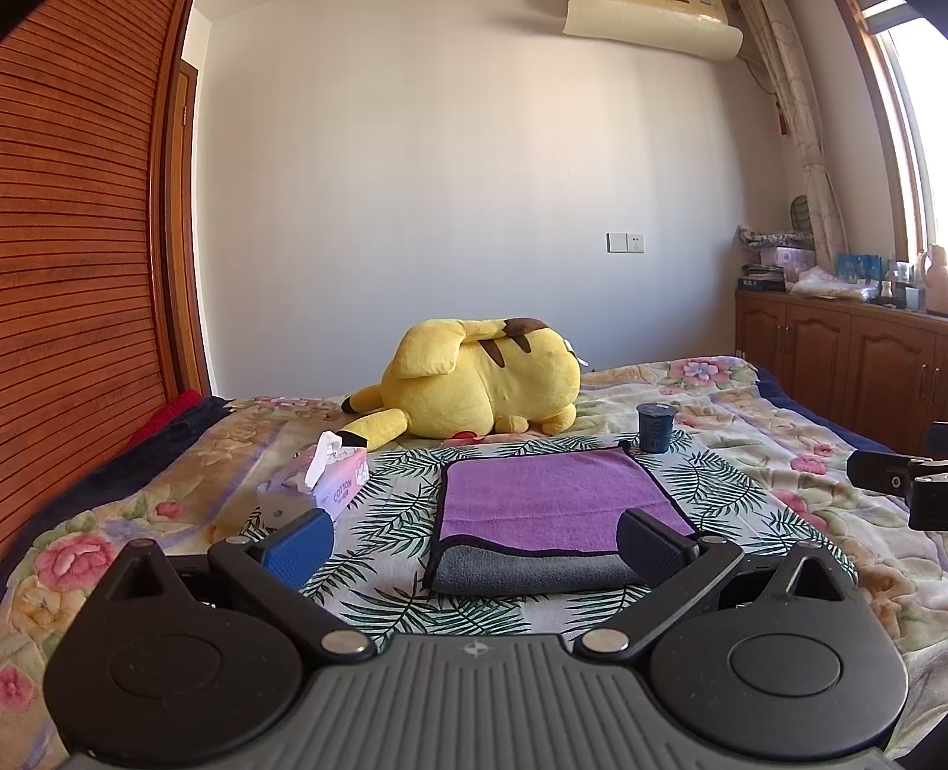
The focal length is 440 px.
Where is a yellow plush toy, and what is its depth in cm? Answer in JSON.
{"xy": [479, 378], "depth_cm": 82.1}
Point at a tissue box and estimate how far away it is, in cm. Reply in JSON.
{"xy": [322, 482], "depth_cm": 49.0}
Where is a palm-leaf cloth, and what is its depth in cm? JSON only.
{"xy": [391, 516], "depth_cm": 51.6}
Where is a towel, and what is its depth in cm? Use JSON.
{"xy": [550, 500], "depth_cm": 52.7}
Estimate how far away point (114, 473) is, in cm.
53.5
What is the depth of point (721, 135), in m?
1.58
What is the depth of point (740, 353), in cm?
182.5
